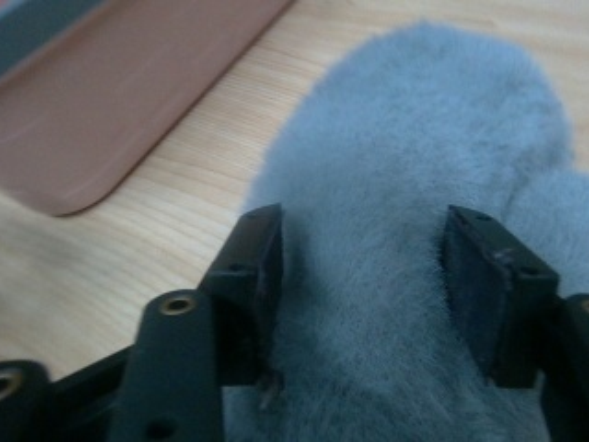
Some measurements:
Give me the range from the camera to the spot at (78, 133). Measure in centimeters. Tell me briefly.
The estimated depth of the spot at (78, 133) from the camera is 18.0 centimeters.
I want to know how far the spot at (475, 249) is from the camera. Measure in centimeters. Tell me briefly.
The range from the camera to the spot at (475, 249) is 7.7 centimeters.
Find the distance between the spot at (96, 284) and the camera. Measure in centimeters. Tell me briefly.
The z-distance from the camera to the spot at (96, 284) is 18.1 centimeters.
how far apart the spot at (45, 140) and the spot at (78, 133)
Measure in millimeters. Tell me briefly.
Taking depth into account, the spot at (45, 140) and the spot at (78, 133) are 13 millimeters apart.
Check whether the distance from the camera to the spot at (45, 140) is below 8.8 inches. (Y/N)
Y
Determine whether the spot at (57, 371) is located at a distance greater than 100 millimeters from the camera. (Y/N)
Y
